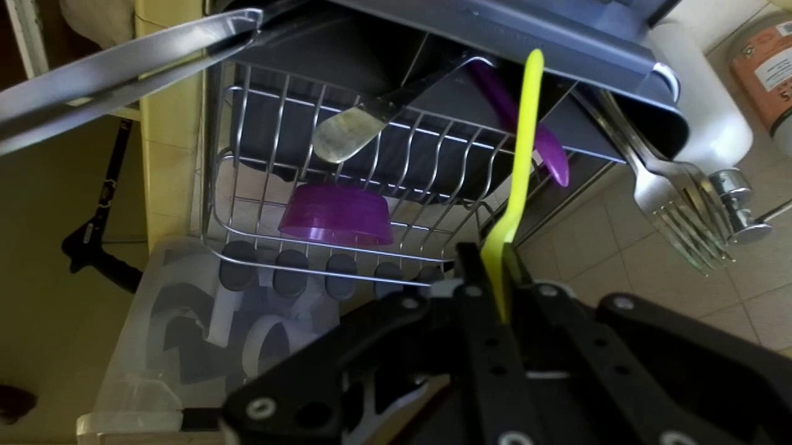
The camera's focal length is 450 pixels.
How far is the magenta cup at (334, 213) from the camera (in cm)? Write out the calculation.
True size ≈ 10.4 cm
Edge pixels: (286, 205), (389, 224)
Size in the image = √((389 - 286)² + (224 - 205)²) = 105 px
Distance = focal length × true size / size in the image = 450 × 10.4 / 105 = 44.6 cm
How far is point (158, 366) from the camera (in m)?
0.57
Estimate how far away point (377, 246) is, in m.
0.57
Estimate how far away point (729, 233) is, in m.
0.33
